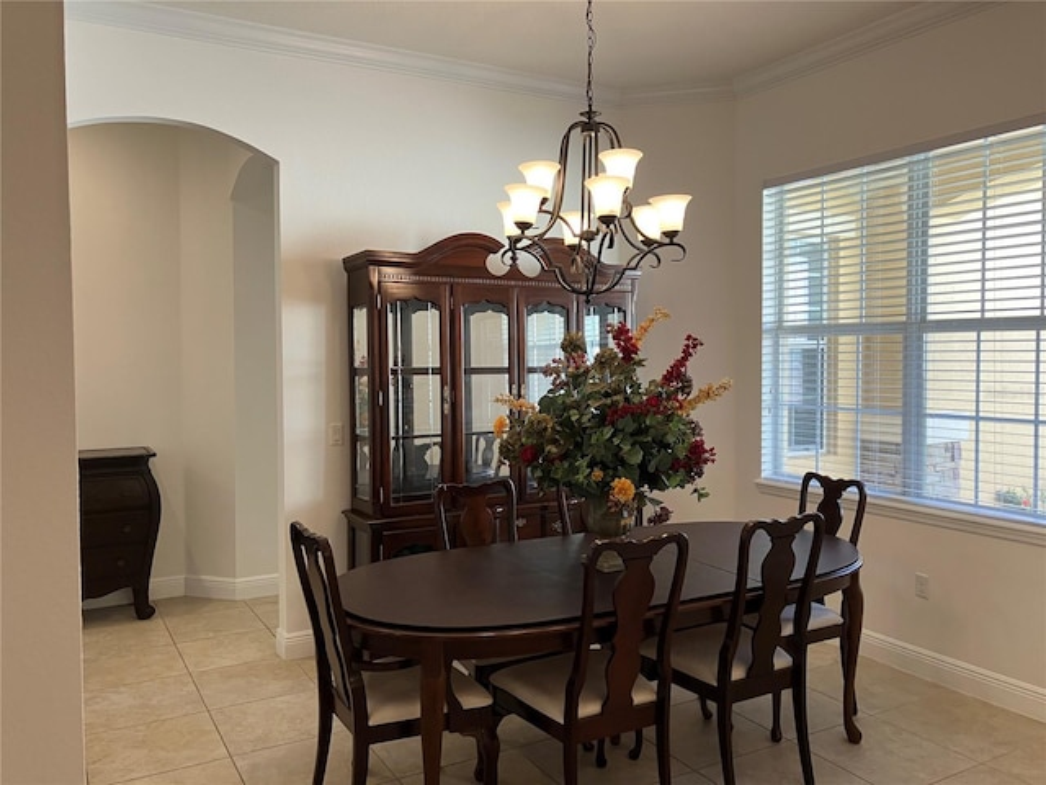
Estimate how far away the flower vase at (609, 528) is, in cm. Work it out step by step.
Opposite edges: (605, 500), (605, 573)
Physical span ≈ 25.4 cm
Apparent span = 573 - 500 = 73 px
Focal length ≈ 840 px
Depth = focal length * physical span / apparent span = 840 * 25.4 / 73 = 292.3 cm
